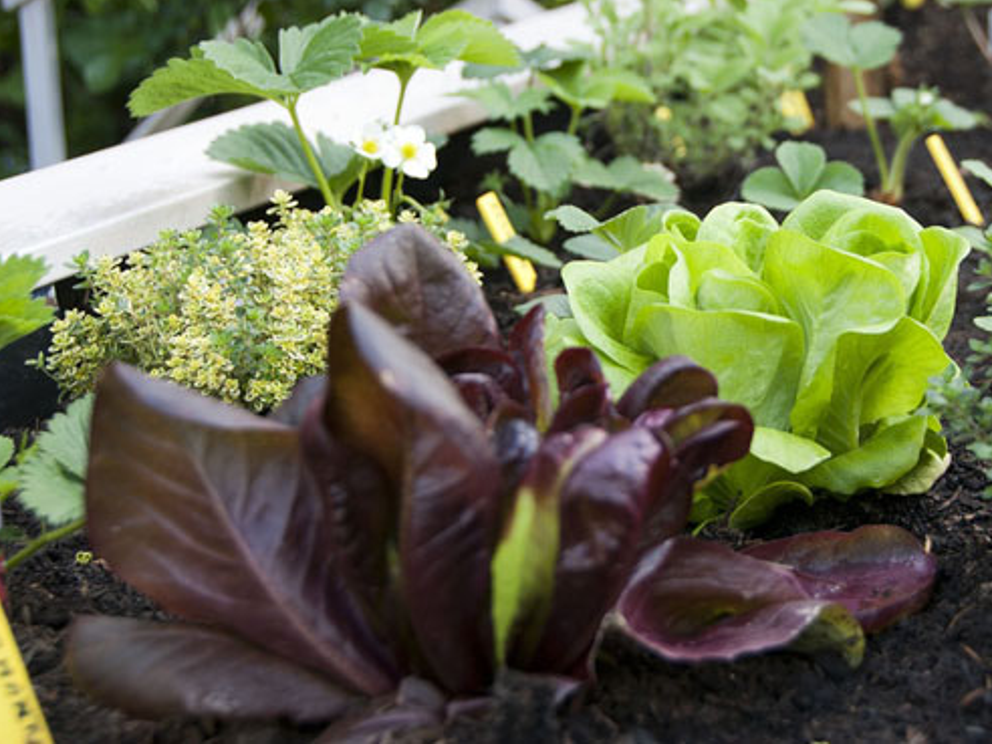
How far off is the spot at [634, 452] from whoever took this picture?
The spot at [634, 452] sits about 73.4 cm away.
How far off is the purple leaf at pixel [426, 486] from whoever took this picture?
The purple leaf at pixel [426, 486] sits about 72.8 cm away.
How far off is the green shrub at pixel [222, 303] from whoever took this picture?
The green shrub at pixel [222, 303] sits about 92.4 cm away.
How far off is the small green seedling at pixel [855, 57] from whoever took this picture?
The small green seedling at pixel [855, 57] sits about 128.8 cm away.
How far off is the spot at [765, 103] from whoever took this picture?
The spot at [765, 103] sits about 136.7 cm away.
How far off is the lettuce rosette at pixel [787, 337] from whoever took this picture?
The lettuce rosette at pixel [787, 337] sits about 88.4 cm away.
